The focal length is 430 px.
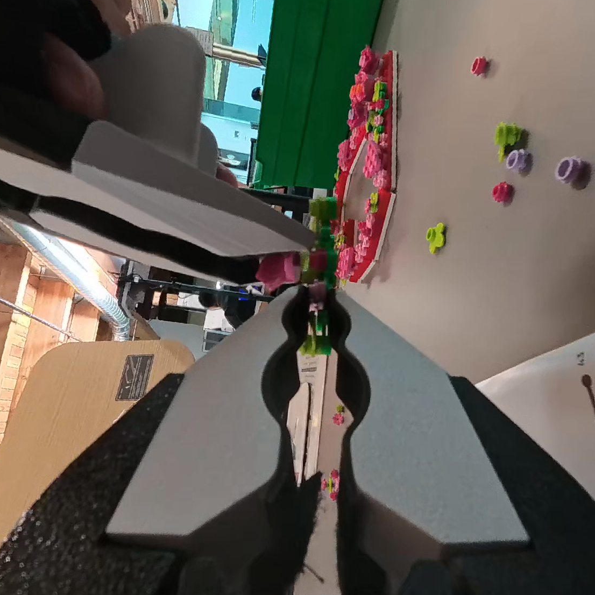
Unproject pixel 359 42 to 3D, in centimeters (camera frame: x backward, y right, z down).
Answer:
(-46.2, 6.6, -25.4)

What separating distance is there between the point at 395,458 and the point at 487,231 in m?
0.133

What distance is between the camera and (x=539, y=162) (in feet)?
0.499

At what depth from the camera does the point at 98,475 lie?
72 millimetres

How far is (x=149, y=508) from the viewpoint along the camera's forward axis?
66mm

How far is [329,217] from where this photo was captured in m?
0.132

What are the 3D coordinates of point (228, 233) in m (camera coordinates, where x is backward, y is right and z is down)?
(-0.125, -0.019, -0.017)

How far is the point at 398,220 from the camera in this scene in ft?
0.964

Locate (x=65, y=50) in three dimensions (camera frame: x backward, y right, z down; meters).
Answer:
(-0.121, -0.059, -0.063)

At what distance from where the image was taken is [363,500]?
2.62 inches

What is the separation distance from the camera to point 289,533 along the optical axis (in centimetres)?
38.3

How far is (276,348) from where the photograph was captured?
10.3 centimetres

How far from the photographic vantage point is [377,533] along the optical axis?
0.066 m

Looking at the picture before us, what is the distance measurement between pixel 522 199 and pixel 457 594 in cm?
14.0
